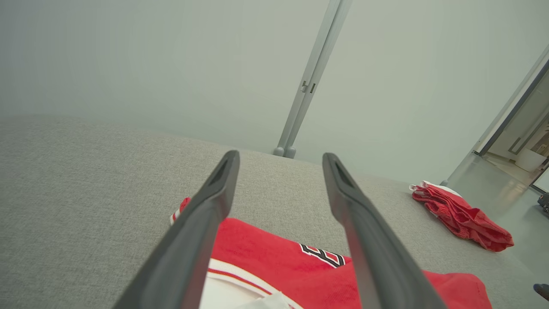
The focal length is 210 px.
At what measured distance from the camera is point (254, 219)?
0.899 ft

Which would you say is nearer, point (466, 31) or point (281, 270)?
point (281, 270)

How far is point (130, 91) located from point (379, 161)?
979 mm

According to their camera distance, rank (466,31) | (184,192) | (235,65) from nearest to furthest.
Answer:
(184,192), (235,65), (466,31)

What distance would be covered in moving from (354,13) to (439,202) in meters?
0.572

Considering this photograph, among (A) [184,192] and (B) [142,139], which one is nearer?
(A) [184,192]

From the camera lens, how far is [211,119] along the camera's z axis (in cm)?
69.6

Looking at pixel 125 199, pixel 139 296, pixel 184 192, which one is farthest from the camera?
pixel 184 192

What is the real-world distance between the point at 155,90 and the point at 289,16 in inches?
17.65

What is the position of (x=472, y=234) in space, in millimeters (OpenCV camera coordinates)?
(382, 169, 384)

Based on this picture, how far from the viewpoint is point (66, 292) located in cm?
15.2

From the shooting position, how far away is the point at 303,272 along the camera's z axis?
22.1 centimetres

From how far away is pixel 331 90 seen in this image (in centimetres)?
73.4

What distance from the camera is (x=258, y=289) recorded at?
0.181 metres

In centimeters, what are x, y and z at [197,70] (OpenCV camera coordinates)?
(-22.7, -22.7, 61.9)

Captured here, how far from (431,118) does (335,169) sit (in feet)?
3.364

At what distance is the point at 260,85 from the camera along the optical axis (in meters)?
0.673

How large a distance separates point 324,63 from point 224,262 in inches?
25.63

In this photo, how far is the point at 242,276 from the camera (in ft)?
0.621

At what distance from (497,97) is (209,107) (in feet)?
4.036

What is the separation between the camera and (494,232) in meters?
0.373

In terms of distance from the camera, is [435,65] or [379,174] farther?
[379,174]

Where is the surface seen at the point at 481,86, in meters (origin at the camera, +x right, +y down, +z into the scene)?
(0.874, -0.256, 0.846)
